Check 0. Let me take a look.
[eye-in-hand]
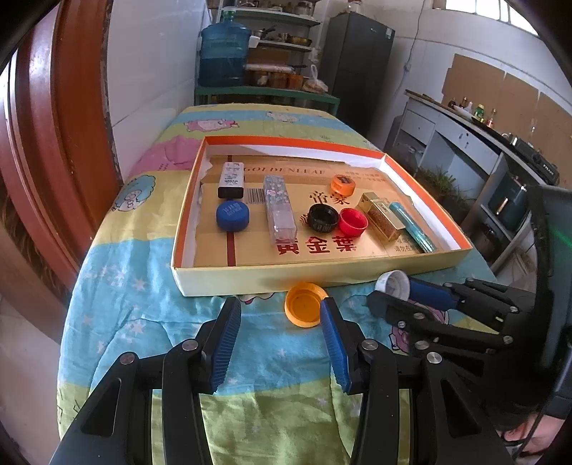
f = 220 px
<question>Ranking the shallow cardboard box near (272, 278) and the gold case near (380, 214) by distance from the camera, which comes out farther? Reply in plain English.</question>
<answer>Probably the gold case.</answer>
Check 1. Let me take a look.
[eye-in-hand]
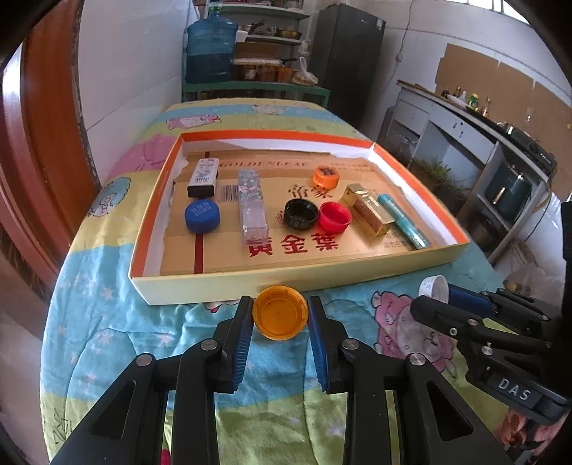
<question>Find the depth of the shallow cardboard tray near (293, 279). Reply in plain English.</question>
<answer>It's roughly 13.2 centimeters from the lens.</answer>
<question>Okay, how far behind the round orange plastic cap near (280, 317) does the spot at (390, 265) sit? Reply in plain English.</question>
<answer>Around 3.0 centimeters deeper.</answer>
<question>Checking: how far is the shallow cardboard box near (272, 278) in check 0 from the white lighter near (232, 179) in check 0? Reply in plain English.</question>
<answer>The distance is about 12.6 centimeters.</answer>
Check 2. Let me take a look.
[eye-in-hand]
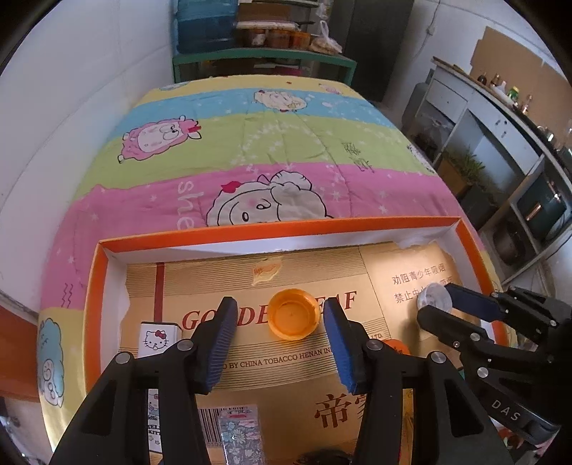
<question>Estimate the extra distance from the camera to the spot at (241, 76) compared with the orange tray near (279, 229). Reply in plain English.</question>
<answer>Around 26.2 centimeters, I think.</answer>
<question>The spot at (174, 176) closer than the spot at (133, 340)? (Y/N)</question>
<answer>N.</answer>
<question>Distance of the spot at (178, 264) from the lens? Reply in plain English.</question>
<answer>About 14.0 centimeters.</answer>
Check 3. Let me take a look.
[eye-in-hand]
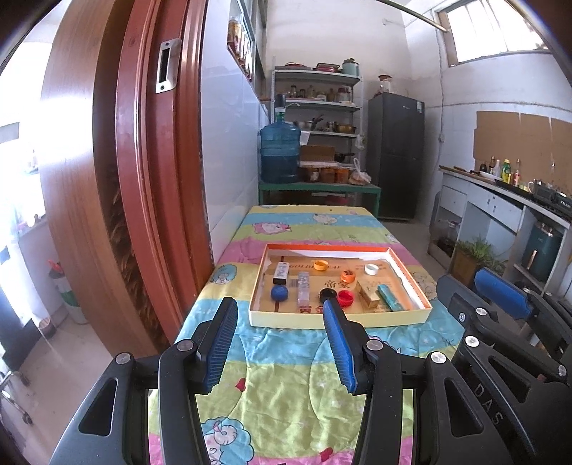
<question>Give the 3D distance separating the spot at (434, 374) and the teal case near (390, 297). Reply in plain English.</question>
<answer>About 33.9 centimeters.</answer>
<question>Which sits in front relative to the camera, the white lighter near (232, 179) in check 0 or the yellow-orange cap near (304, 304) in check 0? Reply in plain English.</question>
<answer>The yellow-orange cap, I think.</answer>
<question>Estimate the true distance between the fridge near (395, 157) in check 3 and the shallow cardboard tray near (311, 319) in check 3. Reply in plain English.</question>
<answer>Close to 238.5 centimeters.</answer>
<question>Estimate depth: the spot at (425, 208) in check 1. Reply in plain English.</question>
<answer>23.5 centimeters, roughly.</answer>
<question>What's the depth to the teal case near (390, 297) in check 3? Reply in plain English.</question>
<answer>I'd say 35.8 centimeters.</answer>
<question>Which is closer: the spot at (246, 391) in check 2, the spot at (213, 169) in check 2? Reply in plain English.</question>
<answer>Should be the spot at (246, 391) in check 2.</answer>
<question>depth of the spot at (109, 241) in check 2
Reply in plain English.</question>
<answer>About 10.9 centimeters from the camera.</answer>
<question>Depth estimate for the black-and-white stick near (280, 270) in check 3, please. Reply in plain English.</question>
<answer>It's about 43.4 centimeters away.</answer>
